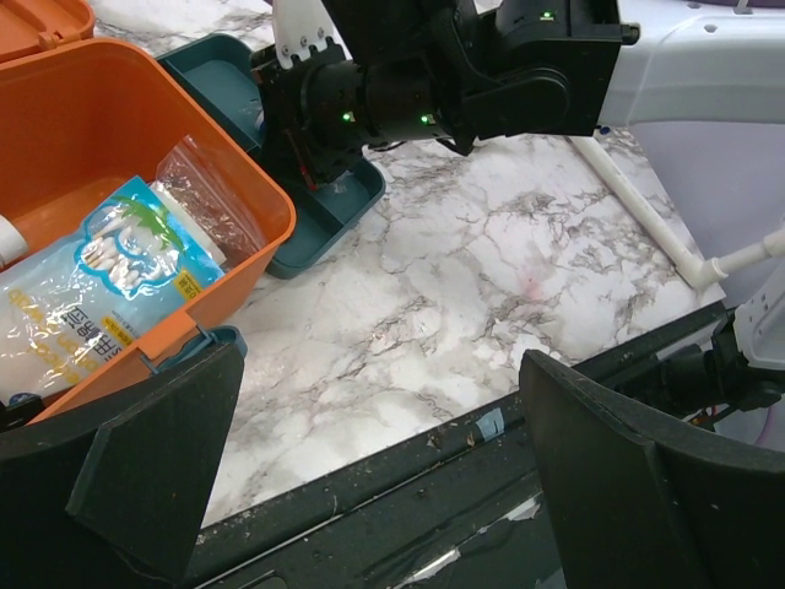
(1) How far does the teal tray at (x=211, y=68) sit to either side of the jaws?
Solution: Left: 6.6 inches.
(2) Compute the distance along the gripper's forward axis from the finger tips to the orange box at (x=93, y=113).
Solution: Around 8.2 inches.
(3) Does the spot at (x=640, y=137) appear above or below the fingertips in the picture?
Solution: Above.
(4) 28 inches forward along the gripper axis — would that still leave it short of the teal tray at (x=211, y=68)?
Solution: No.
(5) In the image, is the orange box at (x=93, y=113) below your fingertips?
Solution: No.
